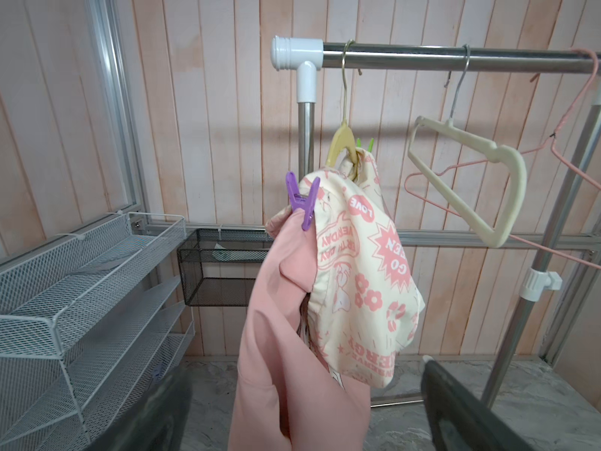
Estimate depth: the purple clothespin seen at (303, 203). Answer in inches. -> approximately 8.3 inches
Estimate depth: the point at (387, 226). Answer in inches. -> approximately 8.9 inches
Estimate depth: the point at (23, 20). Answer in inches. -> approximately 15.0 inches
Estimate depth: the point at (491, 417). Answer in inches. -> approximately 2.6 inches
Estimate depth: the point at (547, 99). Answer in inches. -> approximately 22.8 inches
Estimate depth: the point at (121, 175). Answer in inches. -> approximately 22.7 inches
